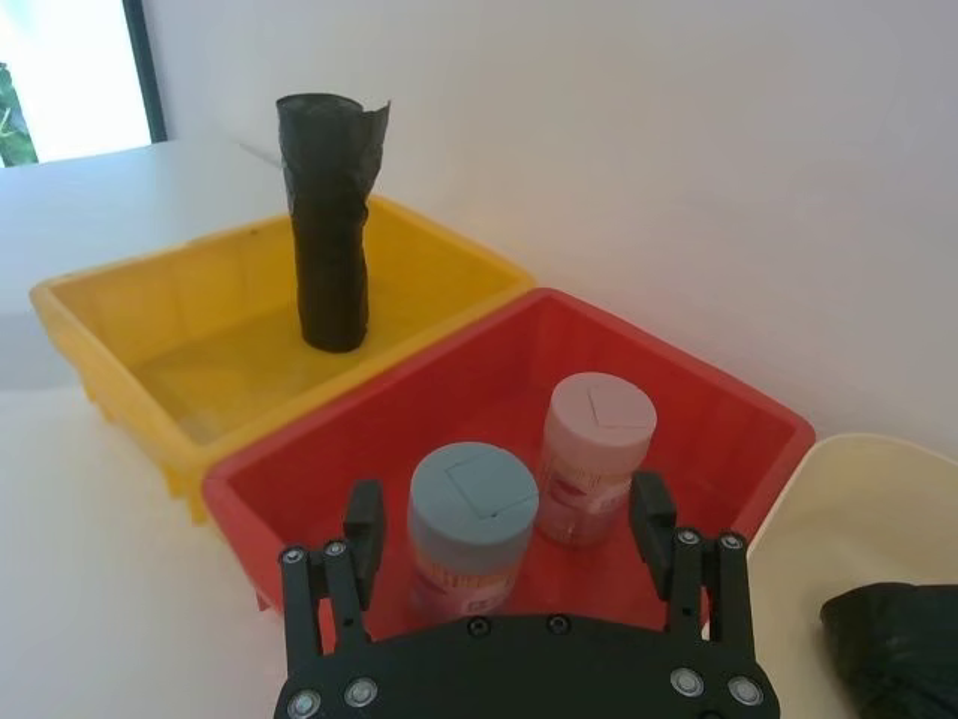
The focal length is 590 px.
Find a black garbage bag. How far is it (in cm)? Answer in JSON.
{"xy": [331, 141], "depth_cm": 32.0}
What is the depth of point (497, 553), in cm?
21.5
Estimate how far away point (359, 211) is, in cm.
35.6
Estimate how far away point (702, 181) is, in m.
0.356
